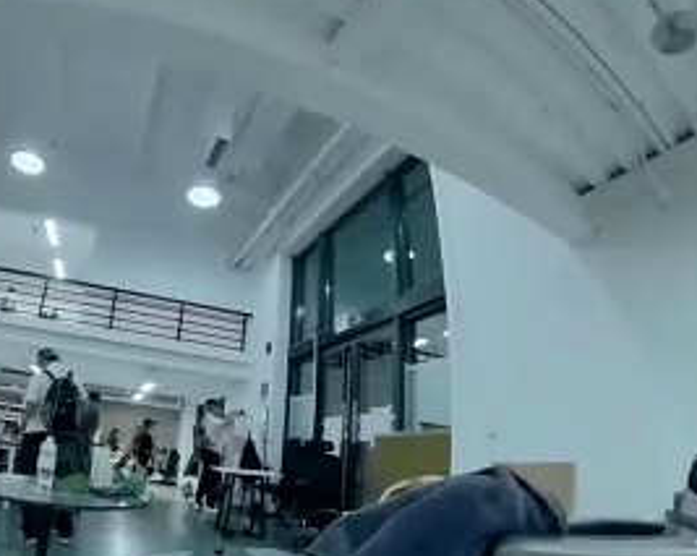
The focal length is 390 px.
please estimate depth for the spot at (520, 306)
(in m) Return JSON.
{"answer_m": 3.169}
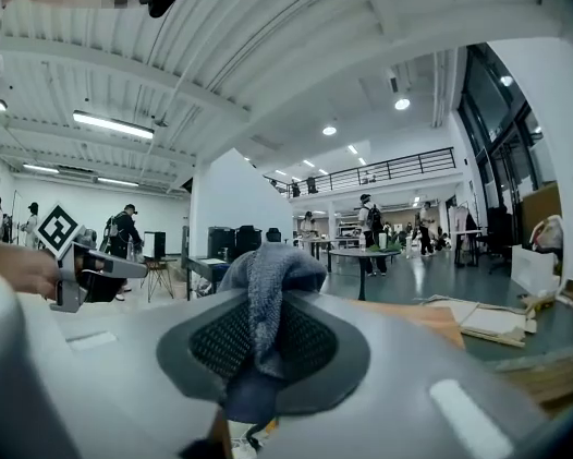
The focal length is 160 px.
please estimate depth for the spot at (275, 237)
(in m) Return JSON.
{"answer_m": 5.539}
